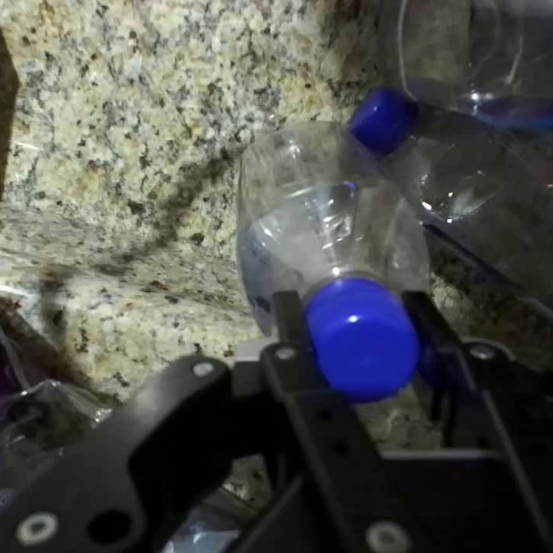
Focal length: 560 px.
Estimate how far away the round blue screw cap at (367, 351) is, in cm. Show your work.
Real size ~ 3.3 cm
Opposite edges: (343, 278), (383, 397)
Size in pixels = sqrt((383 - 343)**2 + (397 - 278)**2) = 126 px
Depth = focal length * real size / size in pixels = 560 * 3.3 / 126 = 14.7 cm
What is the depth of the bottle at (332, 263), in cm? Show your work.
Real size ~ 6.0 cm
Opposite edges: (242, 281), (424, 245)
Size in pixels = sqrt((424 - 242)**2 + (281 - 245)**2) = 186 px
Depth = focal length * real size / size in pixels = 560 * 6.0 / 186 = 18.1 cm
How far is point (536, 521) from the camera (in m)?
0.075
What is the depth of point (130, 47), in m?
0.305
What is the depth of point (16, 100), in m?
0.313
